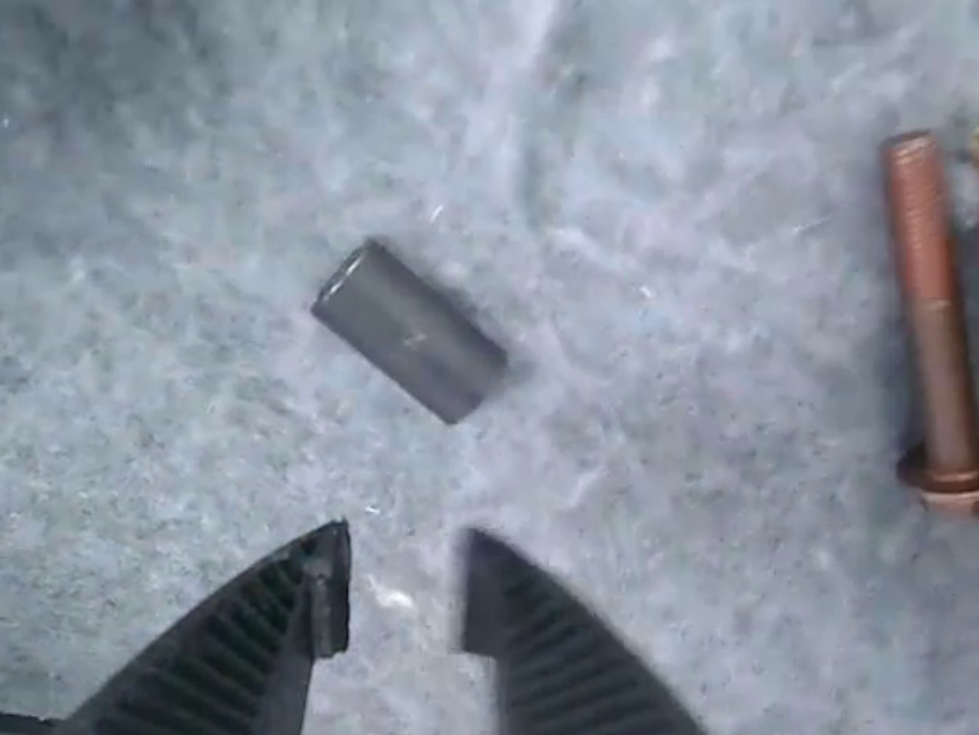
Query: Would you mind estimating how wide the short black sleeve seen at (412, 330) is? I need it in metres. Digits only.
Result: 0.022
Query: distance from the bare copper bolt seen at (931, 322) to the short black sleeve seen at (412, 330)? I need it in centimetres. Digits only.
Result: 9.8
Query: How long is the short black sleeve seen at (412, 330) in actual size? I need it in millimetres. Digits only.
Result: 41
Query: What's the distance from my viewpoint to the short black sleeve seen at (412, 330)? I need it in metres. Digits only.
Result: 0.168
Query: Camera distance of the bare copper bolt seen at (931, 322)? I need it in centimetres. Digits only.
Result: 16.0
